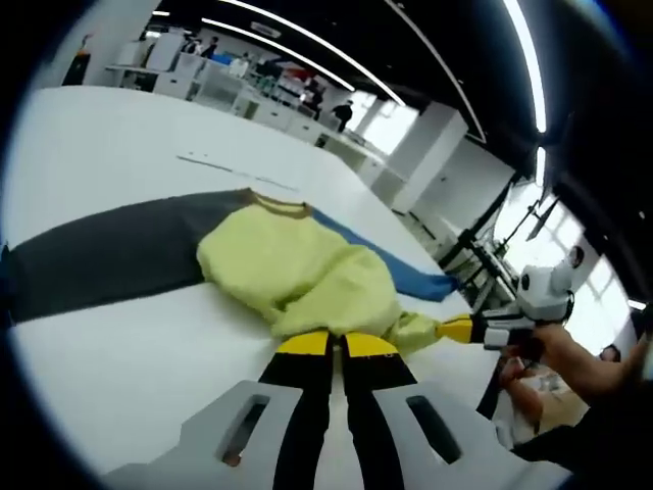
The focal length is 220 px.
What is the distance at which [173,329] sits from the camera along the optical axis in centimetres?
13.2

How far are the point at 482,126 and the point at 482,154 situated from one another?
2.205 feet

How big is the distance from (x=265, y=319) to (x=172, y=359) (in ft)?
0.333

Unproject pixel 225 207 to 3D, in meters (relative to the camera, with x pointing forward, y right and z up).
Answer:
(0.289, -0.161, 0.050)

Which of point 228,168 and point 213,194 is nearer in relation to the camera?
point 213,194

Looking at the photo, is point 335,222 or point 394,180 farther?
point 394,180

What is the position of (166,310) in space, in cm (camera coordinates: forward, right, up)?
(13.9, -14.6, -6.0)

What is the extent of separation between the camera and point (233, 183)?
1.178 feet

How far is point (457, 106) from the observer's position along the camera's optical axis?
3139 millimetres

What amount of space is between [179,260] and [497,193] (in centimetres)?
478.8

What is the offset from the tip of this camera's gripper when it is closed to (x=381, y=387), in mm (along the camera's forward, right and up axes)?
(-61, 19, -2)

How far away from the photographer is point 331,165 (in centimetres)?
87.7

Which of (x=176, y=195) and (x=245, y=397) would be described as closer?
(x=245, y=397)

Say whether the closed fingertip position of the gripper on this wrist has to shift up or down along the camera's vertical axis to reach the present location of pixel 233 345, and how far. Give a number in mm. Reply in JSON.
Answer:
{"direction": "down", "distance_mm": 39}

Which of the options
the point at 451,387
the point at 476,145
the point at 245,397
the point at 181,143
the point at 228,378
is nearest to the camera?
the point at 245,397

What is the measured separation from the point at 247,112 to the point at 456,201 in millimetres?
4136

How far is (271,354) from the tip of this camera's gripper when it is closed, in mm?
87

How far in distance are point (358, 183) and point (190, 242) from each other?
76.9 cm

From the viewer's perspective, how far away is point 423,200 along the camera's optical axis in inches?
181.12

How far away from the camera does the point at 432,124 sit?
346.6 centimetres

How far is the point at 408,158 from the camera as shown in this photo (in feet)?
12.732

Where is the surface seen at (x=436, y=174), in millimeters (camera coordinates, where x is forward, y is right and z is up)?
(4031, 2109, 1410)

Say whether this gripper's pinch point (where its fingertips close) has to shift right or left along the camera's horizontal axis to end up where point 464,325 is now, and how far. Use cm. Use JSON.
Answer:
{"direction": "right", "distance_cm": 16.1}

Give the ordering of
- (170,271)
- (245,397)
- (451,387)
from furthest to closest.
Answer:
(451,387), (170,271), (245,397)

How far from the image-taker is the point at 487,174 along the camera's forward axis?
353.6cm

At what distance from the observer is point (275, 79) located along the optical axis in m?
4.392

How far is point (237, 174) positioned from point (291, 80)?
235.02 inches
